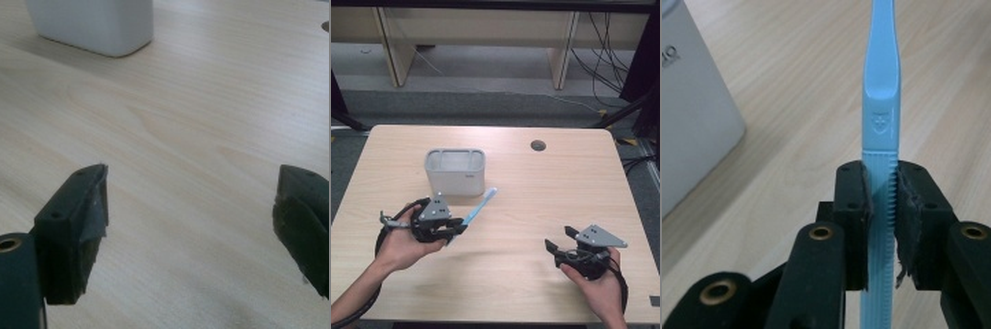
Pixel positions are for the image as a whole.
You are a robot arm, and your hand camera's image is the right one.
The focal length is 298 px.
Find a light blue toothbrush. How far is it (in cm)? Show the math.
Location: (880, 103)
Edge pixels: (863, 164), (897, 164)
Size in pixels = 897 - 863 = 34 px
Real size: about 1.1 cm
Distance from the camera = focal length * real size / size in pixels = 298 * 1.1 / 34 = 9.6 cm
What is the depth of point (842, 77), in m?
0.288
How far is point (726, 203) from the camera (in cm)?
21.6
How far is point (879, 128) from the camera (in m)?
0.091
